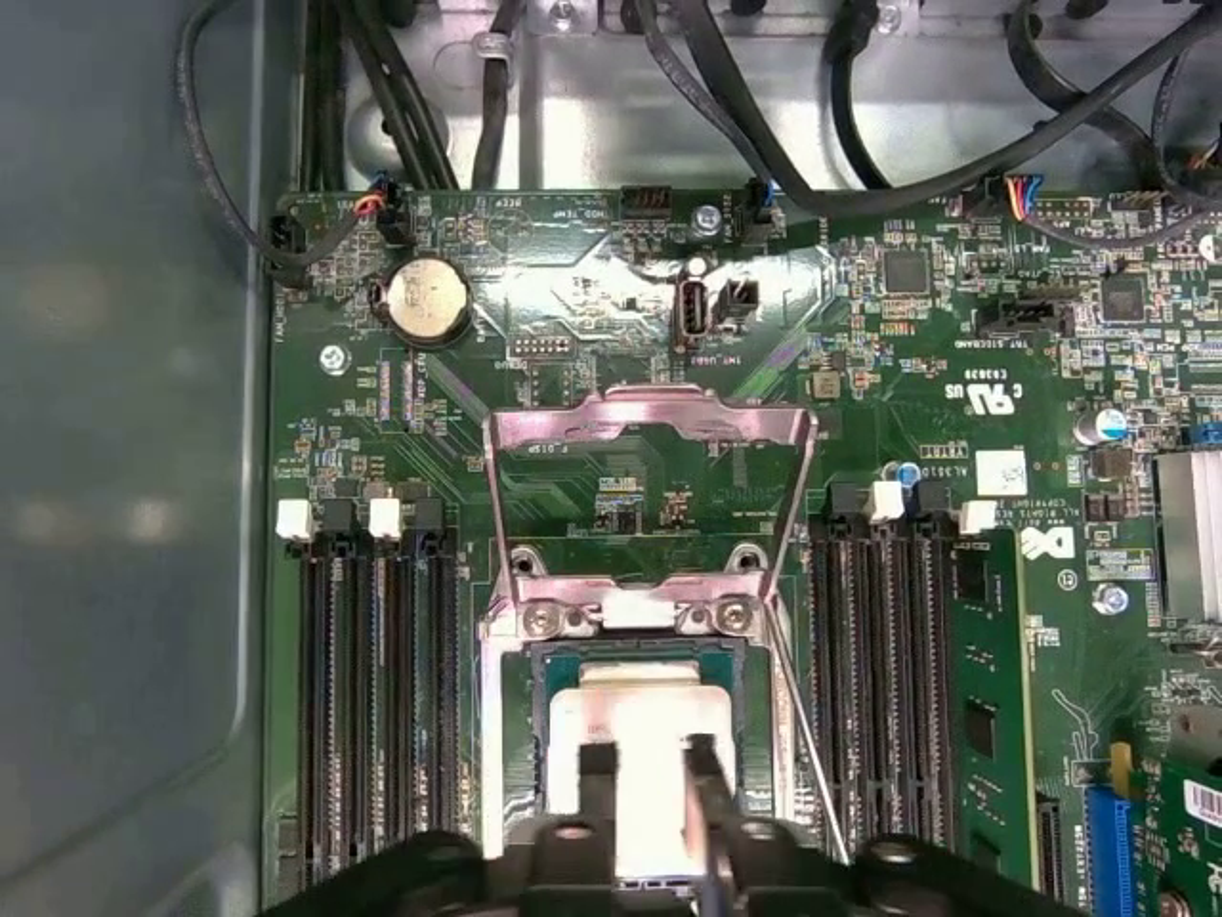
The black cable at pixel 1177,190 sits 18.8 cm from the camera.
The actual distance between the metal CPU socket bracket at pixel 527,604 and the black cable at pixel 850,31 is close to 17.8 cm.
